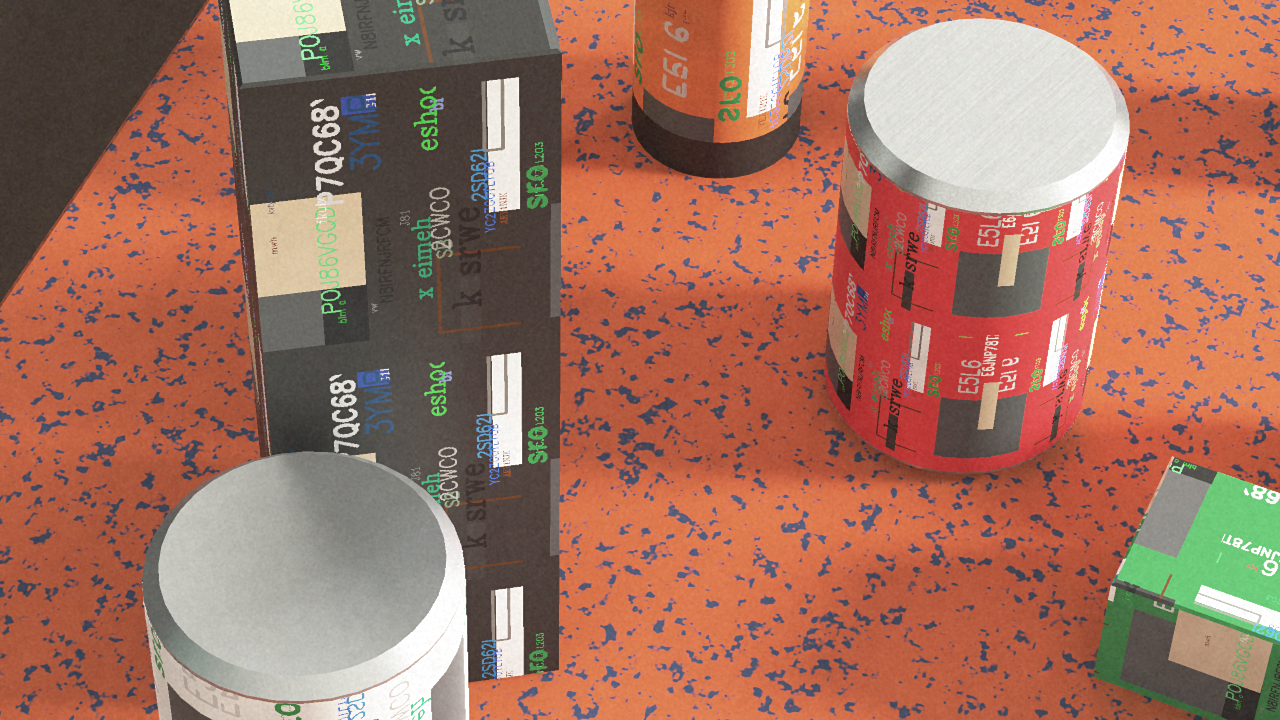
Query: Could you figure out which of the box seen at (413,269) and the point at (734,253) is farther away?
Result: The point at (734,253), by depth.
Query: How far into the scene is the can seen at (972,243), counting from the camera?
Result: Maybe 87.9cm.
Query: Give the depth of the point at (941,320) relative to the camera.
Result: That's 90.2cm.
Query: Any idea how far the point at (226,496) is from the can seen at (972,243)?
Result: 20.9cm or so.
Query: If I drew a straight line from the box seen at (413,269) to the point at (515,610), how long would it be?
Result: I get 13.2cm.
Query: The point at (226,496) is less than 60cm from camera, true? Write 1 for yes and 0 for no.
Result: 0
